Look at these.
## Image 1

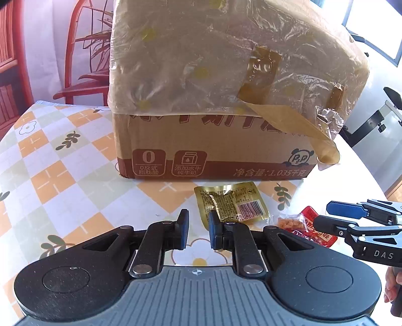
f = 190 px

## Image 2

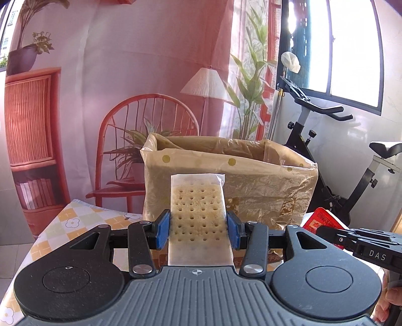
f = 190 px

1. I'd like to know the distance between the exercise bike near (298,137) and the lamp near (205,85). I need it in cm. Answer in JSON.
{"value_cm": 78.2}
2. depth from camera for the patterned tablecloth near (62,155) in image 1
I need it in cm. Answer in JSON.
{"value_cm": 22.1}
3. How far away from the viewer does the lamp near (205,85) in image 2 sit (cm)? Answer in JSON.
{"value_cm": 69.6}
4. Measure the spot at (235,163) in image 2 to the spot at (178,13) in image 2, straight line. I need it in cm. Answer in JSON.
{"value_cm": 63.0}
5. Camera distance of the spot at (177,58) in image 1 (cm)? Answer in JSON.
{"value_cm": 12.3}
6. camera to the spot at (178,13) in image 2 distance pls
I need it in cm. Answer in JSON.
{"value_cm": 50.7}
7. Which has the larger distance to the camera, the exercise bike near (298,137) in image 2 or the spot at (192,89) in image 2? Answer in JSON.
{"value": "exercise bike near (298,137) in image 2"}
